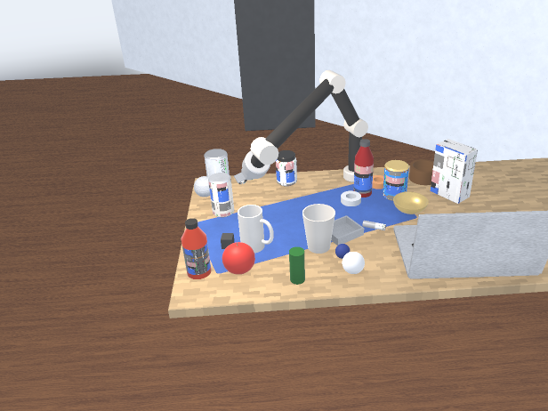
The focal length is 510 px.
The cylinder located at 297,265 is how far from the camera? It's roughly 1.24 m from the lens.
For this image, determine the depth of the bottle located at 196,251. Maybe 1.26 m.
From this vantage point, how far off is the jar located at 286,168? Somewhere near 1.65 m.
